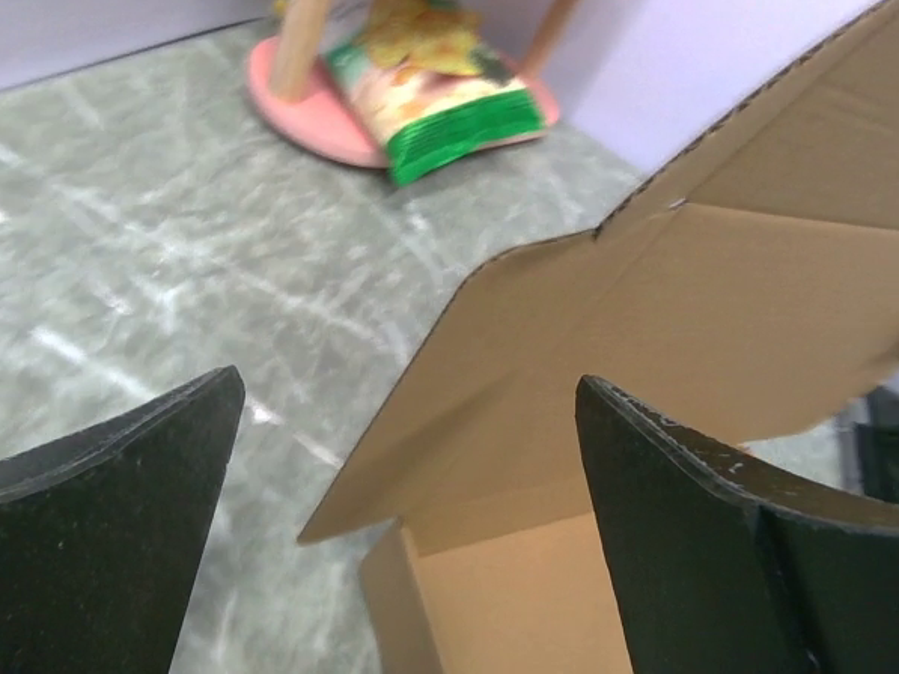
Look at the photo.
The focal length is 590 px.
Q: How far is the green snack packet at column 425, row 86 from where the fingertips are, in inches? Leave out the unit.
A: 14.8
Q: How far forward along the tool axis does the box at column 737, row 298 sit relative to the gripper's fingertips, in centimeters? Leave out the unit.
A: 4.9
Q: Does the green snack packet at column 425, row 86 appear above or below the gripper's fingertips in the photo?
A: above
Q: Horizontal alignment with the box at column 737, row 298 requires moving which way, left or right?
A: right
